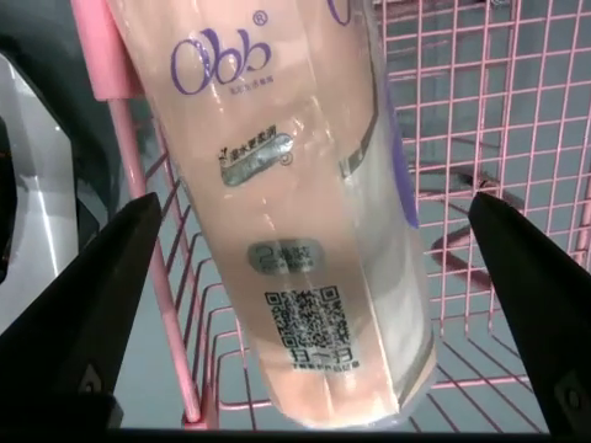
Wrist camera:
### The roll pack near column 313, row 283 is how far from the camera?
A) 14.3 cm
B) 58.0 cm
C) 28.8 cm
A

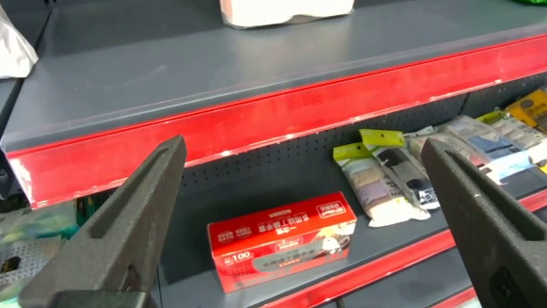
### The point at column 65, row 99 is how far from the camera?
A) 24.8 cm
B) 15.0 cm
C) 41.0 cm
A

